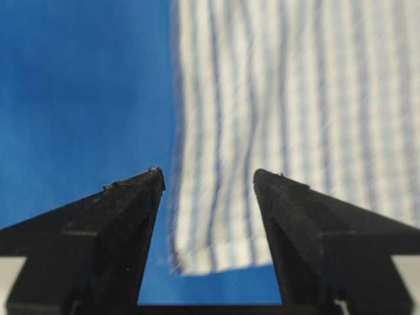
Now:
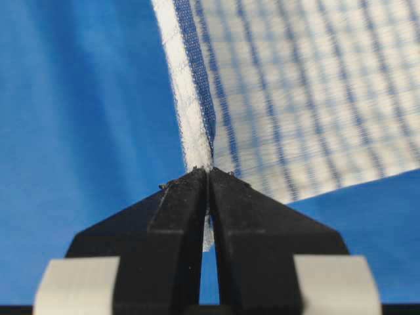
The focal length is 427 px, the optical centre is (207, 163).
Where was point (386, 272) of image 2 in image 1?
out of view
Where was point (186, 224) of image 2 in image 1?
on the gripper
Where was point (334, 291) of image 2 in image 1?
on the gripper
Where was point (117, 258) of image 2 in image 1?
on the gripper
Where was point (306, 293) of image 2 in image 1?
on the gripper
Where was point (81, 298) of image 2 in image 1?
on the gripper
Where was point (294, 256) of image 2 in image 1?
on the gripper
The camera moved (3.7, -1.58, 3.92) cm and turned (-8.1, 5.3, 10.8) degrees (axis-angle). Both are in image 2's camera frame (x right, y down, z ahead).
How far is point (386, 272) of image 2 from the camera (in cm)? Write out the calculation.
In image 1: out of view, so can't triangulate
Depth: about 25.0 cm
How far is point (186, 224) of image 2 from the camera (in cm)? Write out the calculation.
In image 1: it moves with the camera, so can't triangulate
Depth: about 9.4 cm
